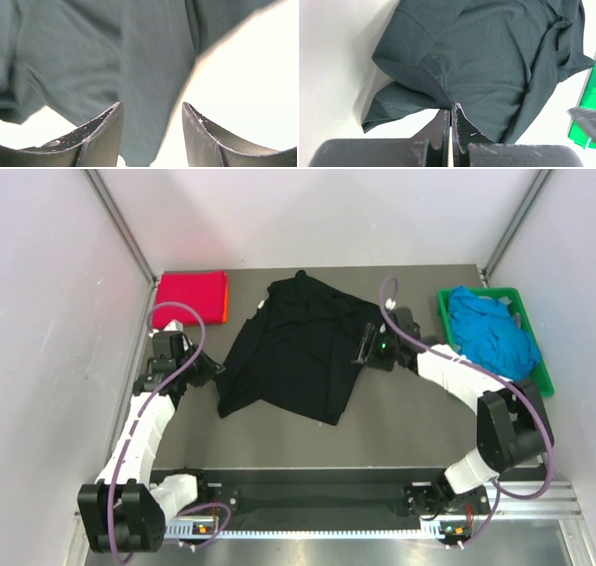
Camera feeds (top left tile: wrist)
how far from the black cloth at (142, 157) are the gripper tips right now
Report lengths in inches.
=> About 6.6 inches straight-line.
